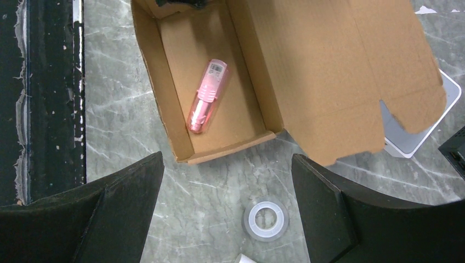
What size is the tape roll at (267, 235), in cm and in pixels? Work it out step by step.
Actual size ~ 5.1 cm
Opposite edges: (249, 235), (281, 203)
Apparent size = sqrt((281 - 249)**2 + (235 - 203)**2) = 45 px
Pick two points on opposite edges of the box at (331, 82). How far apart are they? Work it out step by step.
Actual size ~ 26.1 cm
Opposite edges: (151, 82), (441, 82)
Apparent size = 441 - 151 = 290 px
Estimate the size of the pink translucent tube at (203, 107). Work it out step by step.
Actual size ~ 8.6 cm
Opposite edges: (194, 132), (220, 61)
Apparent size = sqrt((220 - 194)**2 + (132 - 61)**2) = 76 px
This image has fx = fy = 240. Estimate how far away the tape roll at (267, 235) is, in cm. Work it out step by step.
Distance from the camera = focal length * actual size / apparent size = 240 * 5.1 / 45 = 27.2 cm
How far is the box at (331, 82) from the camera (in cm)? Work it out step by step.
Distance from the camera = focal length * actual size / apparent size = 240 * 26.1 / 290 = 21.6 cm
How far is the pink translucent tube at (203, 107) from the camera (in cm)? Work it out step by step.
Distance from the camera = focal length * actual size / apparent size = 240 * 8.6 / 76 = 27.2 cm
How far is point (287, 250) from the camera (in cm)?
27.2
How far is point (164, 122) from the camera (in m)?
0.23
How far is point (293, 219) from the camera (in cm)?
27.5
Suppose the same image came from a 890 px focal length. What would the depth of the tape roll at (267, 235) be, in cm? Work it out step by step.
Distance from the camera = focal length * actual size / apparent size = 890 * 5.1 / 45 = 100.9 cm
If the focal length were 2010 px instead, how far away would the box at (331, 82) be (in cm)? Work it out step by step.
Distance from the camera = focal length * actual size / apparent size = 2010 * 26.1 / 290 = 180.9 cm
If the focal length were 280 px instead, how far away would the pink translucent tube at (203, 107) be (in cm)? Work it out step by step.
Distance from the camera = focal length * actual size / apparent size = 280 * 8.6 / 76 = 31.7 cm
